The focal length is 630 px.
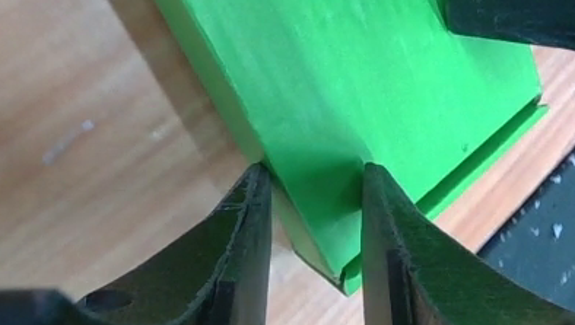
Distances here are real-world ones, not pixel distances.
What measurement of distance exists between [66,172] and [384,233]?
7.2 cm

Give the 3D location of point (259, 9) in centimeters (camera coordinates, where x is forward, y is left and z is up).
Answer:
(12.3, 0.6, 3.0)

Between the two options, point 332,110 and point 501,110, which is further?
point 501,110

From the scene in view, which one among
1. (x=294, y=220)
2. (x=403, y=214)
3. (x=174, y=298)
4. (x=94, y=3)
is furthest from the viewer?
(x=294, y=220)

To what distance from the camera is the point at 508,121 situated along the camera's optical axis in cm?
17.3

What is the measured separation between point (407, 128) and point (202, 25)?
5.9cm

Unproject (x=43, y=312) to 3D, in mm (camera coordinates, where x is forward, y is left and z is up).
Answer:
(34, 12, -8)

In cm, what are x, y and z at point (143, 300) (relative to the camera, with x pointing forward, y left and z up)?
(7.4, 1.6, -1.5)

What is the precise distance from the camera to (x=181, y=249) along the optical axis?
9.4 cm

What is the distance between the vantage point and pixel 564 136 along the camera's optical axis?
225 mm

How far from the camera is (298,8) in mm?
127

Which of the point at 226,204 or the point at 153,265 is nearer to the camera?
the point at 153,265

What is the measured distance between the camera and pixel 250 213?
0.364ft

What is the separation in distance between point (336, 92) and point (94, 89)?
0.052 meters

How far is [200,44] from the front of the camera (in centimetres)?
12.4

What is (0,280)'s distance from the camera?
138 mm

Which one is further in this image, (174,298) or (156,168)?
(156,168)

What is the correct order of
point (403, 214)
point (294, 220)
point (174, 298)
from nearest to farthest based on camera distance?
point (174, 298), point (403, 214), point (294, 220)

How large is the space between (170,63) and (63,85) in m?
0.023

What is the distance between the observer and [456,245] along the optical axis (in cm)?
9.6

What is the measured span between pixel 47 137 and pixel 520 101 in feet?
0.397

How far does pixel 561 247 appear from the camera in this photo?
0.239m

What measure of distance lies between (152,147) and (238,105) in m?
0.029
